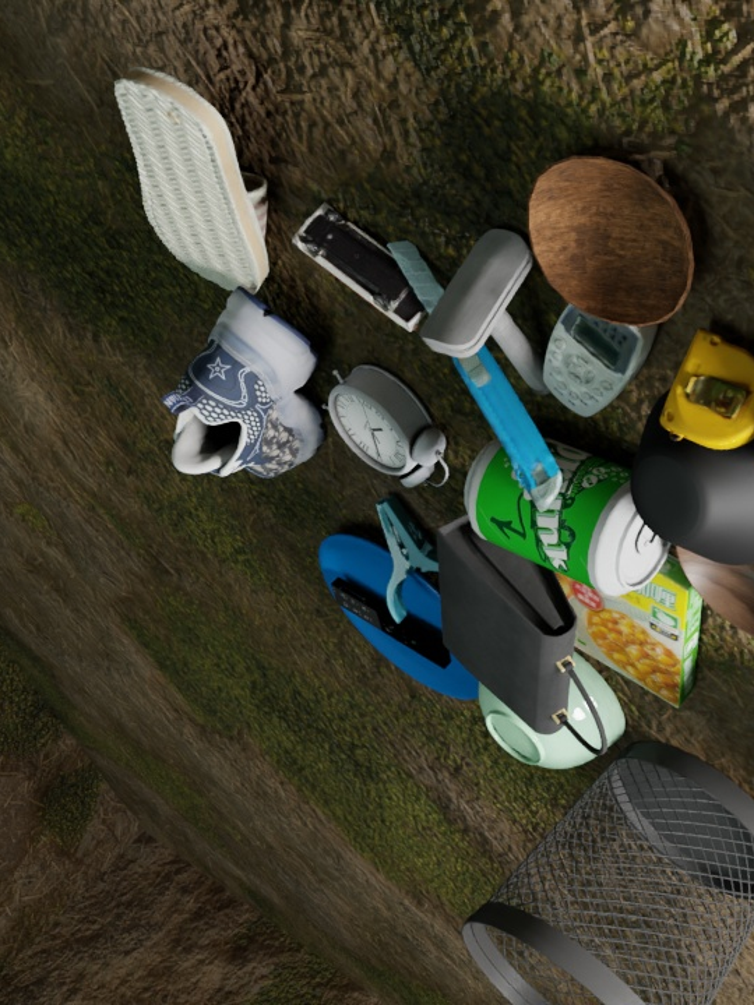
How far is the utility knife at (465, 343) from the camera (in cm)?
88.6
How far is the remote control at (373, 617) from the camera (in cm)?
129.7
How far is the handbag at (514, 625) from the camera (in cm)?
105.3
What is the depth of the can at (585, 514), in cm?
91.9
